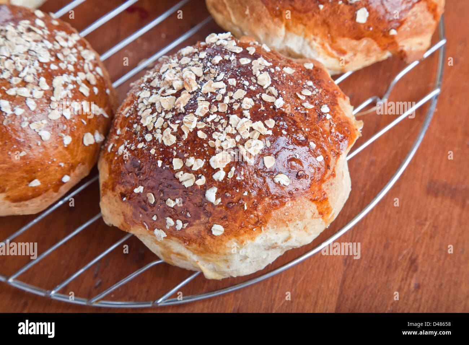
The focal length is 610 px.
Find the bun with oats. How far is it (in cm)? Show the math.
Position in the image: (227, 157)
Edges: (101, 204), (351, 110)
Span in pixels = √((351 − 101)² + (204 − 110)²) = 267 px
True span ≈ 10.5 cm
Distance = focal length × true span / span in pixels = 610 × 10.5 / 267 = 24.0 cm
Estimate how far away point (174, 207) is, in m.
0.235
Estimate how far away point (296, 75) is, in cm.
25.1
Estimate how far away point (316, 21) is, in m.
0.263
